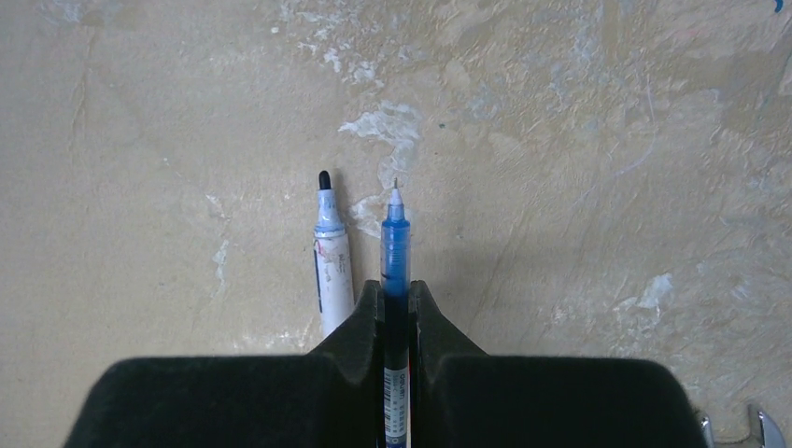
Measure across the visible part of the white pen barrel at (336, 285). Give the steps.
True span: about 1.3 cm
Edge pixels: (319, 287), (351, 284)
Span in pixels = sqrt((351 - 319)^2 + (287 - 284)^2) = 32 px
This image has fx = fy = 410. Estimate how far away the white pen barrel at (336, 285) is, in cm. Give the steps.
Depth = focal length * true span / span in pixels = 410 * 1.3 / 32 = 16.7 cm
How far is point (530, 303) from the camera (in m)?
0.17
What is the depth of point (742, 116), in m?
0.14
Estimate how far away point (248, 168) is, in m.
0.18
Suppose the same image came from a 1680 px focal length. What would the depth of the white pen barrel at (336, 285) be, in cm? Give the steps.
Depth = focal length * true span / span in pixels = 1680 * 1.3 / 32 = 68.2 cm
